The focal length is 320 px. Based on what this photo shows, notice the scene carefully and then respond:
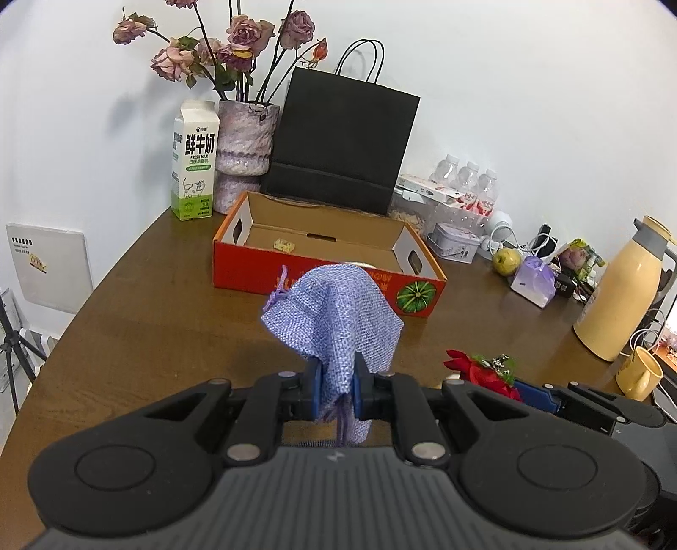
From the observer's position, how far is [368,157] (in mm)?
590

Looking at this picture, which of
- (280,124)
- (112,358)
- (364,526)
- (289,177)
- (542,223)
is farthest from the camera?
(542,223)

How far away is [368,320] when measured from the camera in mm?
173

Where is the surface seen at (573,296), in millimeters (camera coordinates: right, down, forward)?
(698, 42, 739)

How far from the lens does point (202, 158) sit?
1.722ft

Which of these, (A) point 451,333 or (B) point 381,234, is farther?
(B) point 381,234

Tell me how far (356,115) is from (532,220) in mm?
634

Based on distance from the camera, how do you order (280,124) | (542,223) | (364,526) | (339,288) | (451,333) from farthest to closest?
(542,223), (280,124), (451,333), (339,288), (364,526)

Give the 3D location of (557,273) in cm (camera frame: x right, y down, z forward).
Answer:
(61.8, -2.5, 73.0)

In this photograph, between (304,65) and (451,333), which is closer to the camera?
(451,333)

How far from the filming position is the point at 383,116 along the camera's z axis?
546mm

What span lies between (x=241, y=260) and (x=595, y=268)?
115.6cm

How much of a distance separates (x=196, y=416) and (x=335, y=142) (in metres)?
0.59

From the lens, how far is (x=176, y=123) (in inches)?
19.41

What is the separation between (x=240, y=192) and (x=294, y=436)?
502 millimetres

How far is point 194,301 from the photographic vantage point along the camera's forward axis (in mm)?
383

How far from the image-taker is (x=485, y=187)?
73.1 cm

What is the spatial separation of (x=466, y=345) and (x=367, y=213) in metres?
0.35

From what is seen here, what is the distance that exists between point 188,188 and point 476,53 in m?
0.72

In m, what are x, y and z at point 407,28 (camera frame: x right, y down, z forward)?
(0.159, -0.575, 0.530)

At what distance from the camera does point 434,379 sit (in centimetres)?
36.5

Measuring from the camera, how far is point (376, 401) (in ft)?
0.32

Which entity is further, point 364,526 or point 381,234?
point 381,234
